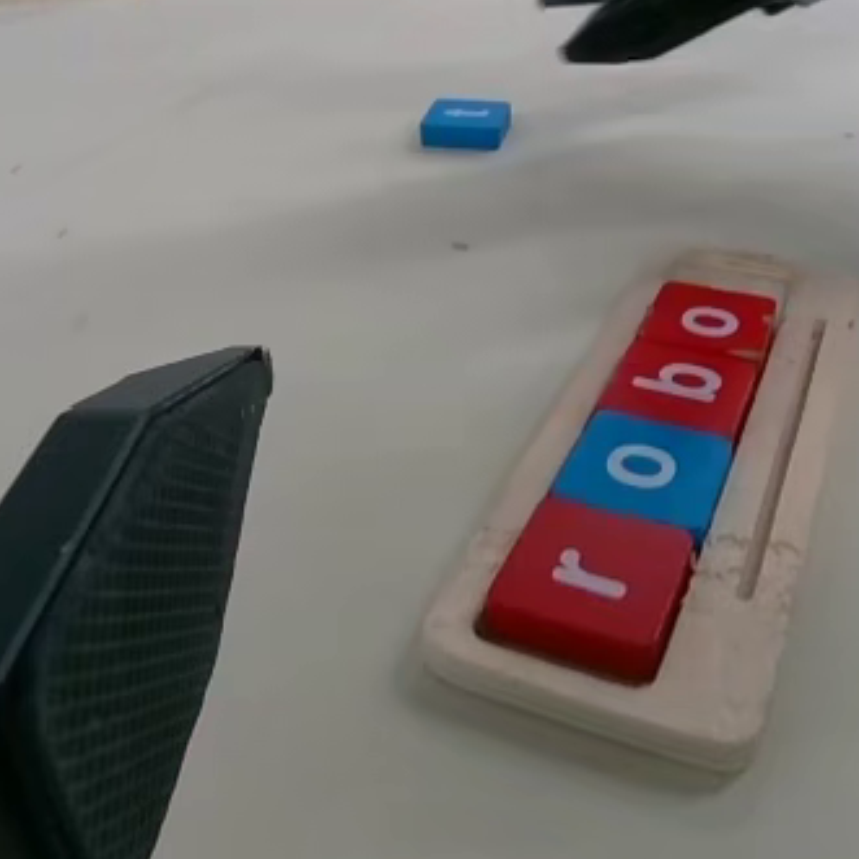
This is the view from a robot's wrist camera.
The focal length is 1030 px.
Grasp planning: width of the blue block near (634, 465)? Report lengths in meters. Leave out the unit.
0.029

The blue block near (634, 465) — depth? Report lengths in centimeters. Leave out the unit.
19.9

